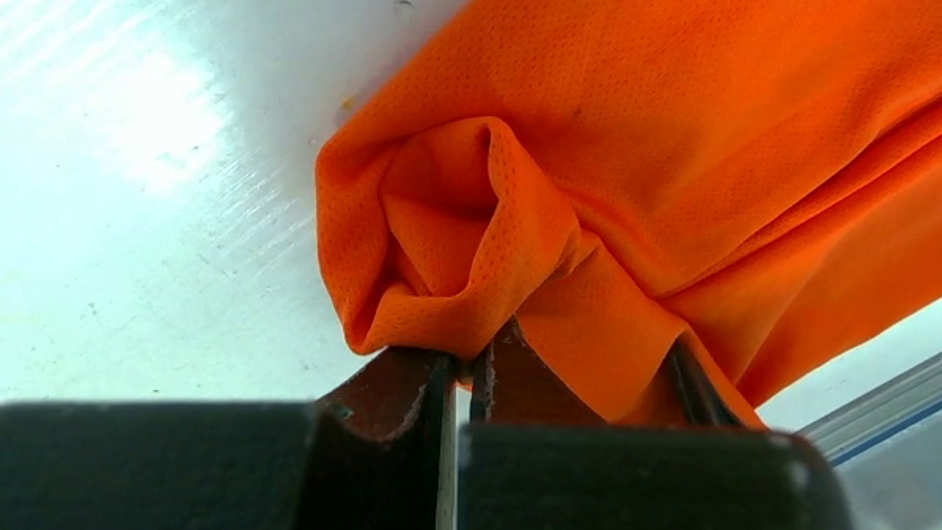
Is the cloth at column 711, row 125 beyond where the jaws end up after a 1 centimeter advance along their pointing direction?
A) No
B) Yes
Answer: B
Is the cloth at column 711, row 125 located at the right of the gripper, in this picture?
A) Yes
B) No
Answer: A
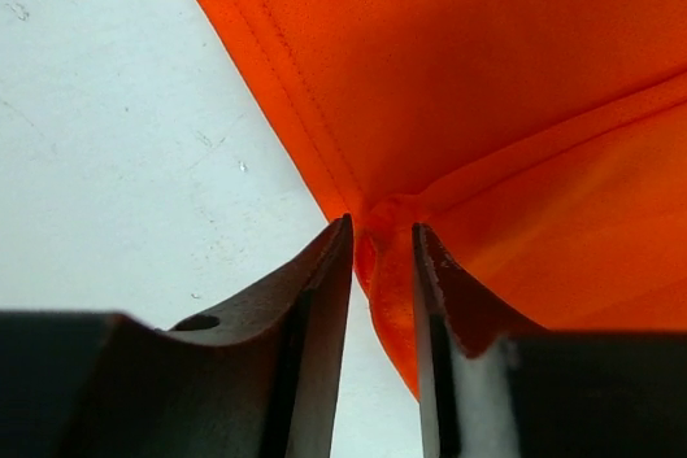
Is the orange t-shirt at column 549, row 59 beyond where the jaws end up after a 2 centimeters advance along their pointing direction?
A) No
B) Yes
Answer: B
Is the orange t-shirt located at the right of the gripper, in this picture?
A) No
B) Yes
Answer: B
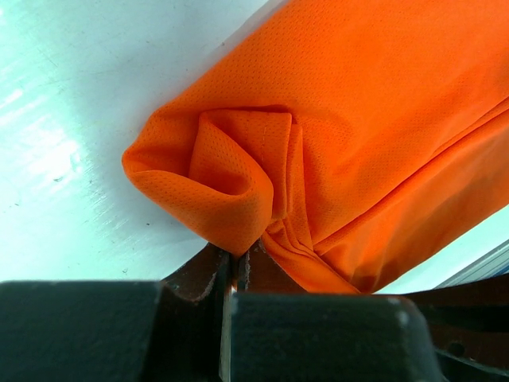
Is the cloth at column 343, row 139 beyond where the jaws end up after a 6 centimeters advance along their pointing direction?
A) Yes
B) No
Answer: B
Is the cloth located at the right of the gripper, in this picture?
A) No
B) Yes
Answer: B
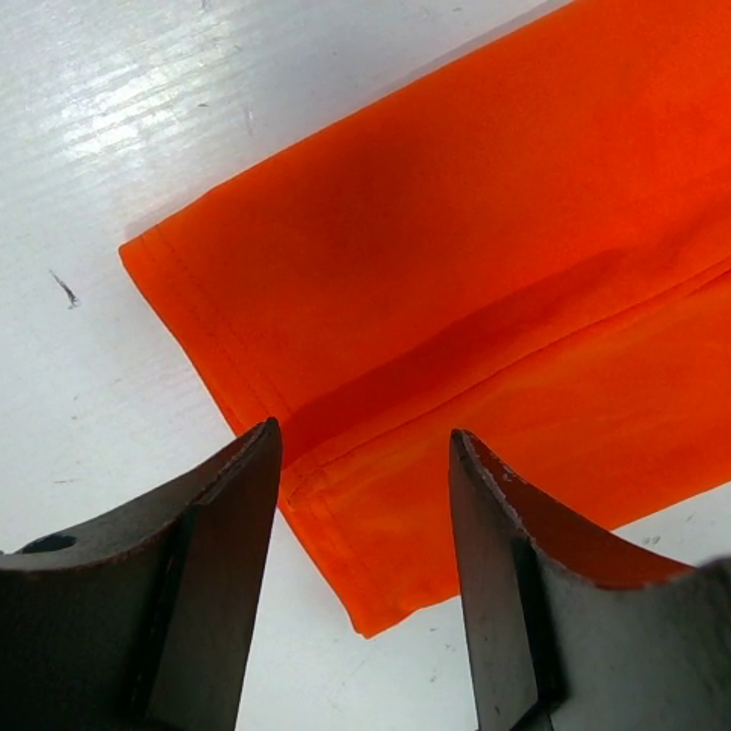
Is the orange t-shirt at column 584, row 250 beyond where the jaws end up after a 20 centimeters advance along their pointing direction?
A) Yes
B) No
Answer: B
Is the orange t-shirt located at the right of the gripper, in this picture?
A) No
B) Yes
Answer: B
